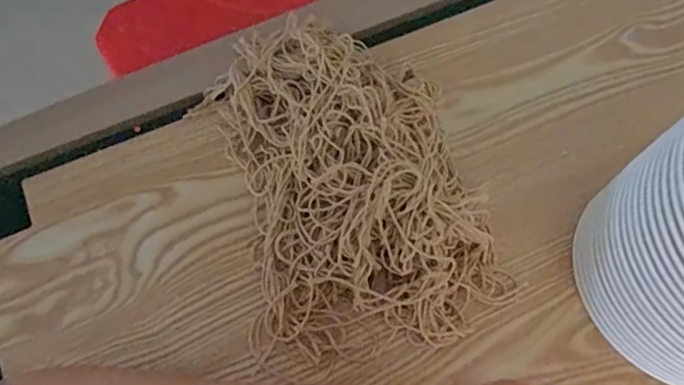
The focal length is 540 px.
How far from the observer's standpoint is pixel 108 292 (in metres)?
0.39

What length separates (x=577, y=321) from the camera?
0.38m

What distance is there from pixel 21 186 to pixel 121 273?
0.377ft

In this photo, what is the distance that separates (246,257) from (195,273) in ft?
0.12

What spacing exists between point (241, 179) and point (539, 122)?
0.25 metres

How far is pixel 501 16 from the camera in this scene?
48.7cm

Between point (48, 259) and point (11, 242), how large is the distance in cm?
3.4

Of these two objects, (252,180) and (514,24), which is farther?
(514,24)

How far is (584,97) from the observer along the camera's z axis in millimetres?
449

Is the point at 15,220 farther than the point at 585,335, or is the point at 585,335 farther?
the point at 15,220

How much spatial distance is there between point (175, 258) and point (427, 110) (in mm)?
215

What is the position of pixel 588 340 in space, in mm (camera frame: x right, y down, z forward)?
(171, 102, 373)

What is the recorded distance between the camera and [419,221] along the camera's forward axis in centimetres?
34.5

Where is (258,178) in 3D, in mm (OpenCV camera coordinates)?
(-63, -10, 409)

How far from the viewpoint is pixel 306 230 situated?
37.6 centimetres

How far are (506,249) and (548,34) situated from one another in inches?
8.19

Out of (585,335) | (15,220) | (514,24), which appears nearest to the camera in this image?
(585,335)

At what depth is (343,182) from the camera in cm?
36.2

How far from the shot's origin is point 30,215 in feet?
1.34

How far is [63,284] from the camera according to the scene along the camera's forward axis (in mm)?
390

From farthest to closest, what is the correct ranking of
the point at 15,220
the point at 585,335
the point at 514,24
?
the point at 514,24 > the point at 15,220 > the point at 585,335

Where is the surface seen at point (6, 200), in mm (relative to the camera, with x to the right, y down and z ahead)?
(-261, 6, 423)
